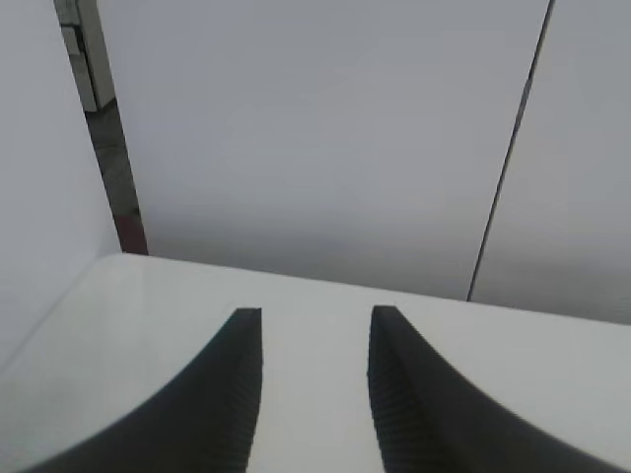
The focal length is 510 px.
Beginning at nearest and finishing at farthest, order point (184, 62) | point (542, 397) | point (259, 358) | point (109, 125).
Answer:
point (259, 358) < point (542, 397) < point (184, 62) < point (109, 125)

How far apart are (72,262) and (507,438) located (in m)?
0.514

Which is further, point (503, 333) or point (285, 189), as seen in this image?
point (285, 189)

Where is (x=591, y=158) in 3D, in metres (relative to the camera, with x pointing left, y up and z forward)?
(-0.264, 0.064, 0.503)

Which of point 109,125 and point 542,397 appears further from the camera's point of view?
point 109,125

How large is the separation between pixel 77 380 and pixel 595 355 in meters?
0.441

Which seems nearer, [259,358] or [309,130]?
[259,358]

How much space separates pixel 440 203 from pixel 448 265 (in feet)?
0.294

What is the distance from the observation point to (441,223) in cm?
58.3

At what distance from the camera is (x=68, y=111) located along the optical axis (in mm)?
491

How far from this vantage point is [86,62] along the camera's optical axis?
6.738ft

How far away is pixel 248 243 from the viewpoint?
64.9cm

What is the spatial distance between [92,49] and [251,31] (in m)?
1.854

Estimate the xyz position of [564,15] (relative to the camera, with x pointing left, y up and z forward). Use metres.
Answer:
(-0.207, 0.178, 0.438)

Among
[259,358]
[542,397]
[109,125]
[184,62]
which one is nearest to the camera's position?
[259,358]

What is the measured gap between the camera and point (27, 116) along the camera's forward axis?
0.435 meters

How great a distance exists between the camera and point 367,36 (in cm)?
47.5

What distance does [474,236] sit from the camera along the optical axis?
23.00 inches

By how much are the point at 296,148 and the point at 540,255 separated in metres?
0.304

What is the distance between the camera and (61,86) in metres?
0.478

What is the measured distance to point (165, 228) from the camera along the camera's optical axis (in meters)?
0.657

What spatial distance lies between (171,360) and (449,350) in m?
0.241

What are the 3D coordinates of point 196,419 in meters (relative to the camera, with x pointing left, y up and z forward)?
(0.018, -0.028, 0.074)
